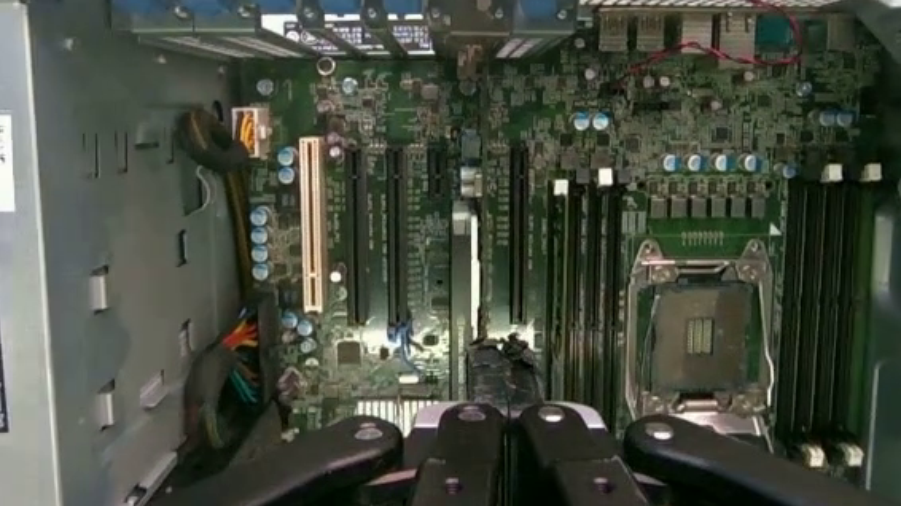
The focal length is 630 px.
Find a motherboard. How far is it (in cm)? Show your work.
Pixel: (578, 201)
Edges: (252, 213), (863, 229)
Size in pixels = sqrt((863 - 252)^2 + (229 - 213)^2) = 611 px
True size: about 31.1 cm
Depth = focal length * true size / size in pixels = 630 * 31.1 / 611 = 32.1 cm
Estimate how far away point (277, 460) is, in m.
0.091
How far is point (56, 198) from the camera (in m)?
0.176
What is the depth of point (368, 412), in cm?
32.4
